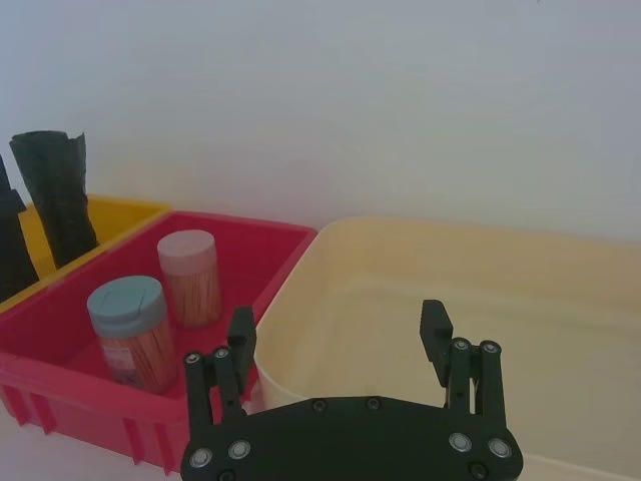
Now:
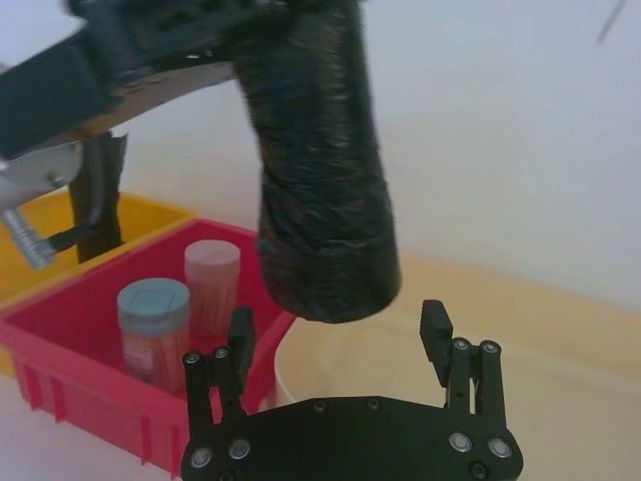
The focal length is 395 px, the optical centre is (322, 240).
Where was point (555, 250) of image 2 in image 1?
[536, 193]
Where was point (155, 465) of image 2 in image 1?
[148, 463]
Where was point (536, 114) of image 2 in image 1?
[499, 53]
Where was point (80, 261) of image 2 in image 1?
[56, 267]
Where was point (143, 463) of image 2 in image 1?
[136, 463]
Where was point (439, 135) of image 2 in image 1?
[402, 90]
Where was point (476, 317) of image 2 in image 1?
[464, 272]
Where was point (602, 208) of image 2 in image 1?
[579, 143]
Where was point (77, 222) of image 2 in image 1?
[47, 230]
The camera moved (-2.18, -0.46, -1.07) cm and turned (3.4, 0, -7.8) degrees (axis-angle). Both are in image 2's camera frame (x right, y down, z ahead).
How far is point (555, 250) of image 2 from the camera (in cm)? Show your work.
Match in image 1: (536, 193)
Lens distortion: small
With the camera's turn undone = (536, 193) rotated by (-3.4, 0, 7.8) degrees = (538, 246)
Disparity in x = 538 - 555 = -17 px
Pixels from centre = 538 - 322 = 216 px
Depth = (focal length * move right - pixels from centre * move ahead) / disparity = (395 * (-2.18) - 216 * (-1.07)) / (-17) = (-861.1 - (-231.12)) / (-17) = -629.98 / (-17) = 37.1 cm
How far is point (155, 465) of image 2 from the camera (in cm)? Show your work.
Match in image 1: (148, 463)
Lens distortion: small
With the camera's turn undone = (148, 463) rotated by (-3.4, 0, 7.8) degrees = (111, 468)
Disparity in x = 111 - 155 = -44 px
Pixels from centre = 111 - 322 = -211 px
Depth = (focal length * move right - pixels from centre * move ahead) / disparity = (395 * (-2.18) - (-211) * (-1.07)) / (-44) = (-861.1 - 225.77) / (-44) = -1086.87 / (-44) = 24.7 cm
